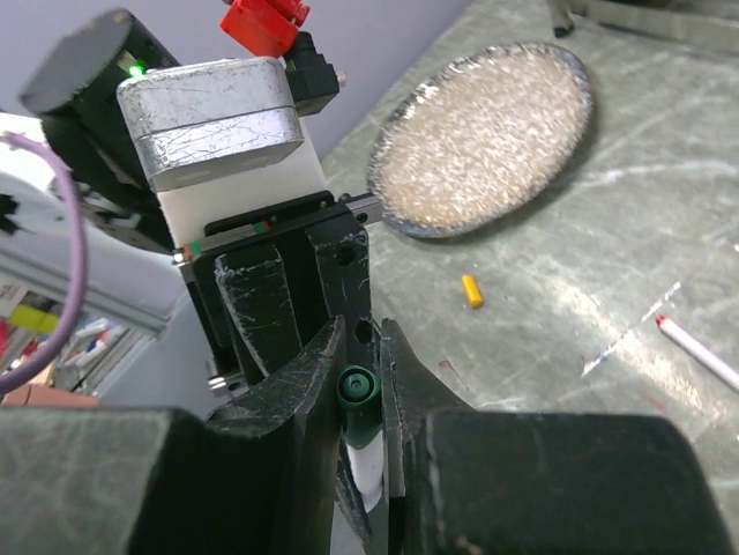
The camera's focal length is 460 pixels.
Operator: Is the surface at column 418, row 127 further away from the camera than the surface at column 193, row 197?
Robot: Yes
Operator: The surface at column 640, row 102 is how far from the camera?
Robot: Approx. 0.434 m
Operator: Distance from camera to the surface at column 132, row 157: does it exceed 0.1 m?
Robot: Yes
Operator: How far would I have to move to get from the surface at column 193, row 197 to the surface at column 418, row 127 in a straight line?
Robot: Approx. 0.487 m
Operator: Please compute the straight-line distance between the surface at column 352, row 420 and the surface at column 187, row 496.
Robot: Approx. 0.085 m
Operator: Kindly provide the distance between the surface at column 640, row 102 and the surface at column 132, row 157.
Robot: Approx. 0.448 m
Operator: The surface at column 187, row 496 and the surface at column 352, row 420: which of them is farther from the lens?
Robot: The surface at column 352, row 420
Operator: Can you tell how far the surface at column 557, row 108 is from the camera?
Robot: Approx. 0.477 m
